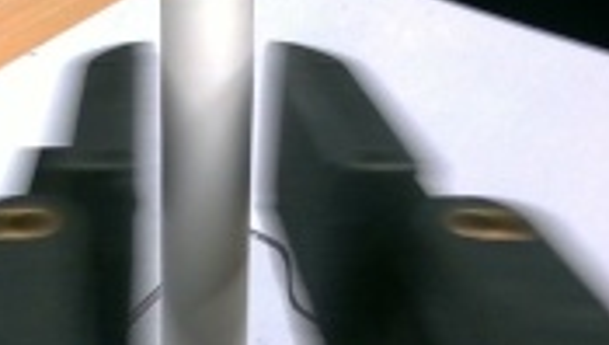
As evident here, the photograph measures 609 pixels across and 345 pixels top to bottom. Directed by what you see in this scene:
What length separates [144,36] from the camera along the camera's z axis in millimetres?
405

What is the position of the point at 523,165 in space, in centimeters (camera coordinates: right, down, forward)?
(9.4, -0.4, 35.9)

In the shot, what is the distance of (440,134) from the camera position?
370 mm

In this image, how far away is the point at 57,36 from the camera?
394 millimetres

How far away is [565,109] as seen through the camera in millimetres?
396

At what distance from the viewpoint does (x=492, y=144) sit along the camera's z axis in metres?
0.368

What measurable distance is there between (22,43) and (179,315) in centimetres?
36.3

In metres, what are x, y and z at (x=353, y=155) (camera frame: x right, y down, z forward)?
(0.005, -0.002, 0.084)

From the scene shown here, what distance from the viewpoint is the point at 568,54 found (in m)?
0.436

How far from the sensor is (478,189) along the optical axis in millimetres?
343

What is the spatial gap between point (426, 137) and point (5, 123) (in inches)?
7.71

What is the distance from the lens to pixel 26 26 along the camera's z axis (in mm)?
431

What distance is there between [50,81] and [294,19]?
146mm

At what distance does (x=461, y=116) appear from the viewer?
0.383 meters

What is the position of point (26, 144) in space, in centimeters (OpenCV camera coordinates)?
(-12.5, -1.2, 32.4)

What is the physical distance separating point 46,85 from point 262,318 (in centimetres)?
17.0

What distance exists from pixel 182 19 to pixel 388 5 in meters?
0.375
